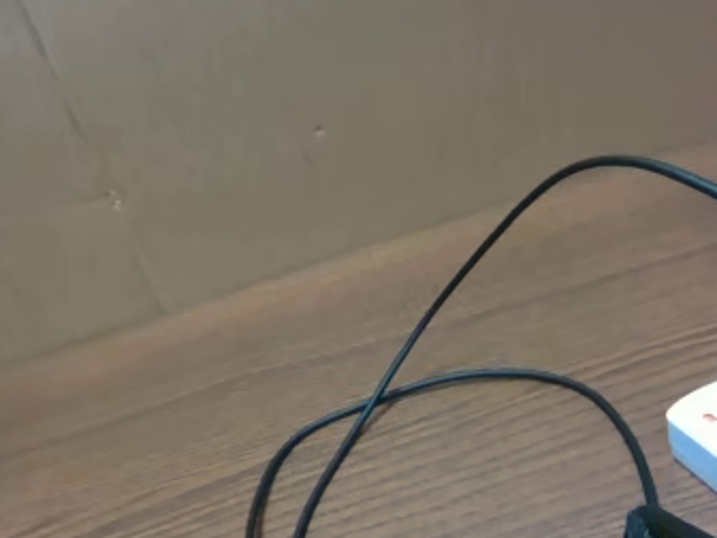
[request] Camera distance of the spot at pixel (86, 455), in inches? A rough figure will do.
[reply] Depth: 18 in.
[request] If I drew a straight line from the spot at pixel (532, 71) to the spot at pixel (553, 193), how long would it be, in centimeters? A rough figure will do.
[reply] 10 cm or so.
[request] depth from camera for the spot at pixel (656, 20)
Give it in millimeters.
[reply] Approximately 581 mm.
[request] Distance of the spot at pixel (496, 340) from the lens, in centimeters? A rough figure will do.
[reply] Looks like 45 cm.
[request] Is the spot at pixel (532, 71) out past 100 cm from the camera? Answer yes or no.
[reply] no
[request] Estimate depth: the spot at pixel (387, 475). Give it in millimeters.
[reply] About 367 mm.
